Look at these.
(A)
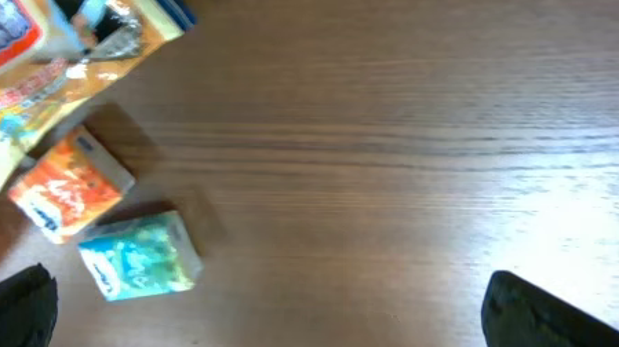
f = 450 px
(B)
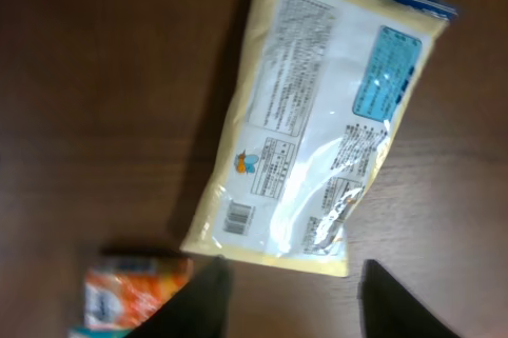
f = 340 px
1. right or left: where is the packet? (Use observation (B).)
right
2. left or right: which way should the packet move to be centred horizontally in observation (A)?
right
